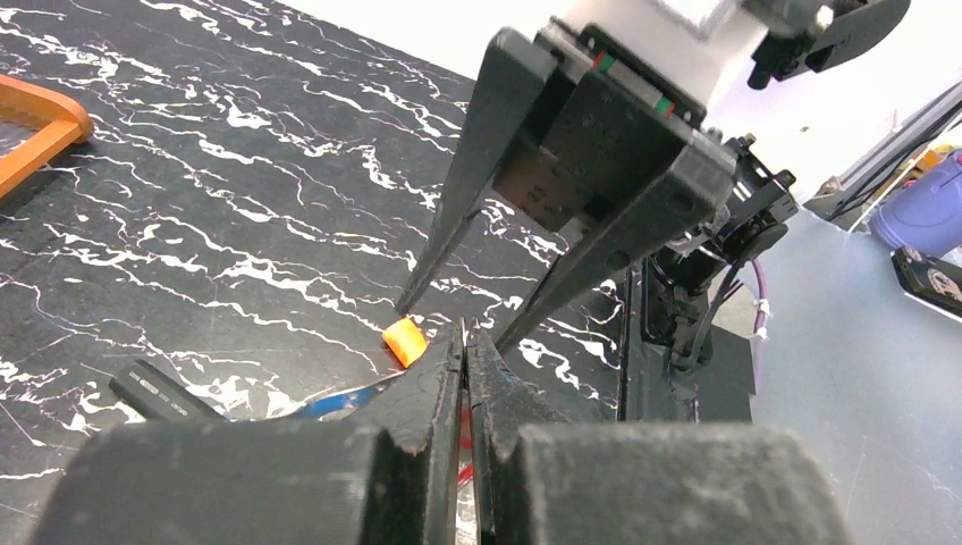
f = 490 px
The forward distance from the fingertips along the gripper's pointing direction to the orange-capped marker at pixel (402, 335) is 0.118 m.
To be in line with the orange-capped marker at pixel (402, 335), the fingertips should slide 0.050 m to the left.
